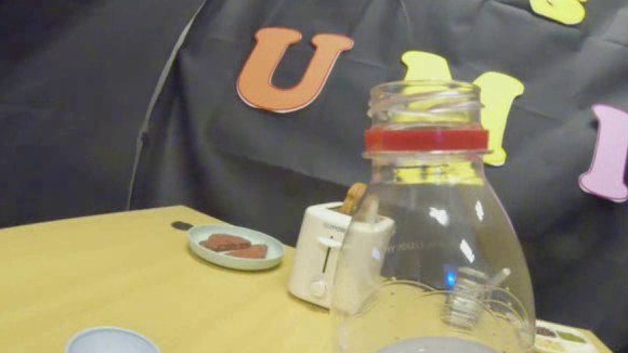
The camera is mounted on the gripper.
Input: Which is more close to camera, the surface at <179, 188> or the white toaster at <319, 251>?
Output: the white toaster at <319, 251>
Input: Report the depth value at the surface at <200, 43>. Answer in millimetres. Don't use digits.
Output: one thousand one hundred forty-five millimetres
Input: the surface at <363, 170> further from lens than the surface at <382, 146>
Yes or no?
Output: yes
